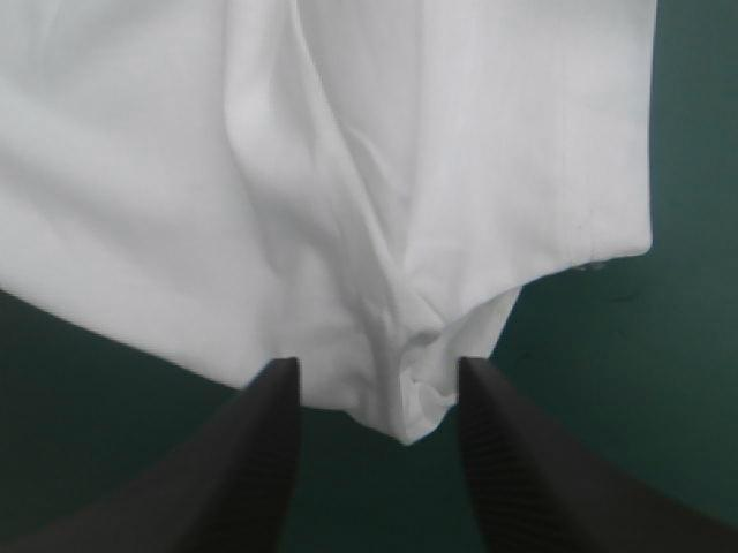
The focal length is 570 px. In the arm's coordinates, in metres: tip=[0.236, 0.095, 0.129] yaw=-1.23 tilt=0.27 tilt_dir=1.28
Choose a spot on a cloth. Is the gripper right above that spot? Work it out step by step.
Cloth: pixel (331, 183)
Going straight down, the gripper lands at: (405, 331)
Error right in the picture ~ -0.024 m
Error up in the picture ~ 0.041 m
Picture right, in the arm's axes = (cos(yaw), sin(yaw)) = (cos(-1.23), sin(-1.23)) = (0.334, -0.942)
Picture up, in the arm's axes = (-sin(yaw), cos(yaw)) = (0.942, 0.334)
Move = error right * picture right + error up * picture up = -0.024 * (0.334, -0.942) + 0.041 * (0.942, 0.334) = (0.031, 0.036) m
Goal = tip + move = (0.236, 0.095) + (0.031, 0.036) = (0.267, 0.131) m
Length of the move = sqrt(0.031**2 + 0.036**2) = 0.048 m
Lined up (within 0.02 m)? 0.048 >= 0.02, so no
